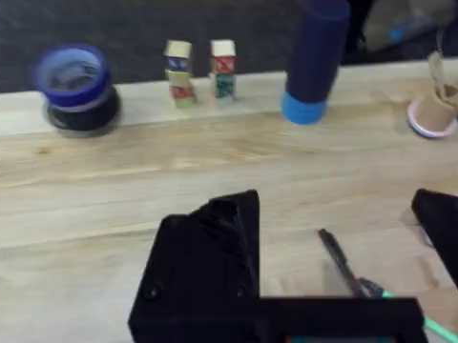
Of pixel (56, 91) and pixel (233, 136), pixel (56, 91) is higher.
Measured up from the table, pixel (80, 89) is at 9.7 cm.
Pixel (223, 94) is 3.7 cm above the table.
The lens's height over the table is 47.5 cm.
